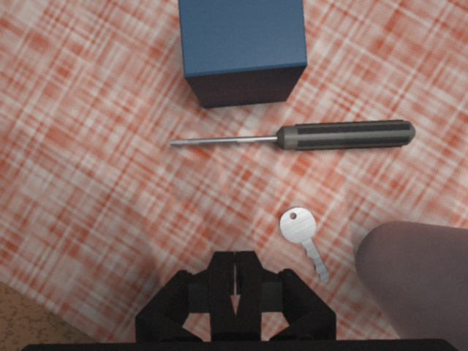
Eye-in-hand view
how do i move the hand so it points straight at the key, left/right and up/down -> right 0.038 m; up 0.016 m
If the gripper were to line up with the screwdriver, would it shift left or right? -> right
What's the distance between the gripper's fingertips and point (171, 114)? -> 0.093 m
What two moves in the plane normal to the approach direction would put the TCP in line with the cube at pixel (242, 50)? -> right 0.003 m; up 0.098 m
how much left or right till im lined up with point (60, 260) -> left 0.105 m
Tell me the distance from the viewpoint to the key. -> 0.130 m
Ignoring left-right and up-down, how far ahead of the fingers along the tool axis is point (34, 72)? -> 0.009 m
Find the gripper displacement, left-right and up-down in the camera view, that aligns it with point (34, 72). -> left 0.120 m; up 0.110 m
